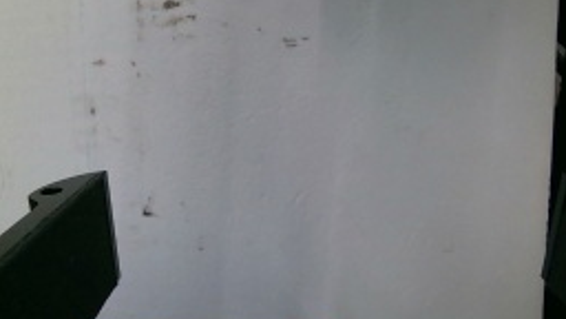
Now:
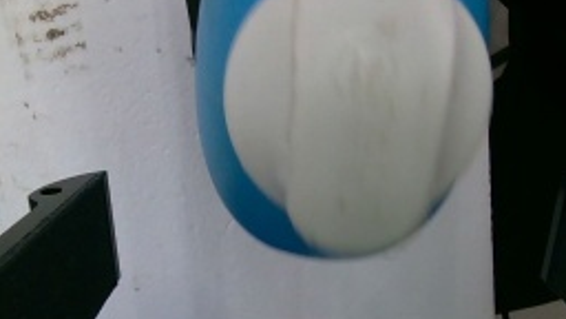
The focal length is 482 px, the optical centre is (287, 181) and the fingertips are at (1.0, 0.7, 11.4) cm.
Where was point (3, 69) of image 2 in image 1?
[119, 30]
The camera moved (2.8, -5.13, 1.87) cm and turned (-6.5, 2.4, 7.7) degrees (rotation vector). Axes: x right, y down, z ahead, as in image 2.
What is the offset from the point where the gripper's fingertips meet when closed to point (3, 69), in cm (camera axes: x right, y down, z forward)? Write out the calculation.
Same point in image 1: (119, 30)
Lens distortion: small
Without the rotation = (119, 30) rotated by (6.5, -2.4, -7.7) degrees = (65, -8)
Parallax in y = -8 - 69 = -77 px
Pixels from centre = -8 - 181 = -189 px
Depth = (focal length * move down - pixels from centre * move ahead) / parallax = (482 * (-5.13) - (-189) * 1.87) / (-77) = (-2472.66 - (-353.43)) / (-77) = -2119.23 / (-77) = 27.5 cm
Right of the camera: about -16.4 cm
Down from the camera: about -6.5 cm
From the fingertips = (right, down, depth) - fingertips = (-16.4, -6.5, 27.5) - (1.0, 0.7, 11.4) = (-17.4, -7.2, 16.1) cm
Would the fingertips close on that exact spot? no
